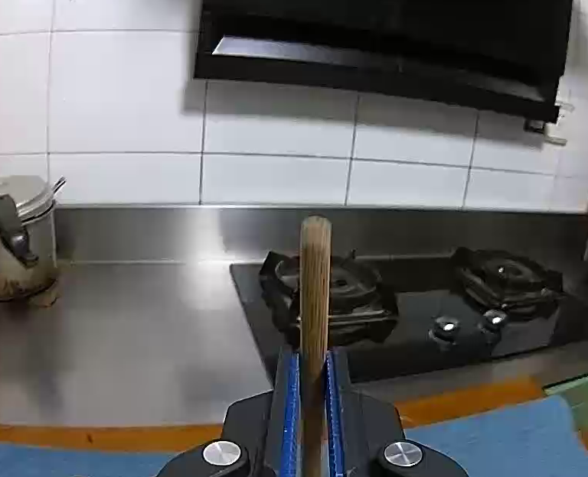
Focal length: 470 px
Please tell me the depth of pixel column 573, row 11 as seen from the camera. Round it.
approximately 41 inches
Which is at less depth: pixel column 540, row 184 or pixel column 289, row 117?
pixel column 289, row 117
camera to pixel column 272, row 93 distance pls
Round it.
approximately 37 inches
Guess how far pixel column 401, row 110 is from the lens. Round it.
approximately 41 inches
